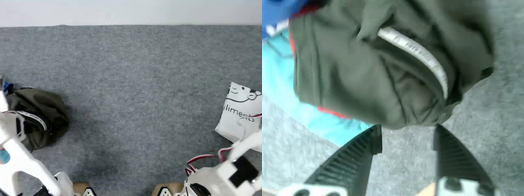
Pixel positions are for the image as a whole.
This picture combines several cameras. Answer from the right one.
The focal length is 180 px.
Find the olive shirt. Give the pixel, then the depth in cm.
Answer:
(369, 73), 16.7 cm

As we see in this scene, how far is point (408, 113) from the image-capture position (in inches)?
7.48

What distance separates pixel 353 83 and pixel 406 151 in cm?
12.9

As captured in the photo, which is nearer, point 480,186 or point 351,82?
point 480,186

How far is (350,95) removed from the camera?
16.7 centimetres

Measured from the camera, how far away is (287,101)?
21.5cm

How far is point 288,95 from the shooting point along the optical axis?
21.2 cm

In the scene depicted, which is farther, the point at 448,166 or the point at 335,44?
the point at 335,44

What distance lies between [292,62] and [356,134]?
108 mm

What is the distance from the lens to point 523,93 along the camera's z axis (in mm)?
218

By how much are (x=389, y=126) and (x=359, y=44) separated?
0.273 feet

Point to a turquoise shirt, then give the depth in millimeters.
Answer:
(286, 90), 211 millimeters

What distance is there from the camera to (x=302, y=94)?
0.148 metres

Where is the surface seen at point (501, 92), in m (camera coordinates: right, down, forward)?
(0.130, -0.008, 0.220)

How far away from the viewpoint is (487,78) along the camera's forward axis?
0.219 metres

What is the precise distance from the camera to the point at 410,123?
7.71 inches

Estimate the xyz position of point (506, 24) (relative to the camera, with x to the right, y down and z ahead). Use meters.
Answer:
(0.129, -0.084, 0.208)

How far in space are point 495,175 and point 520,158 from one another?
3.7 cm
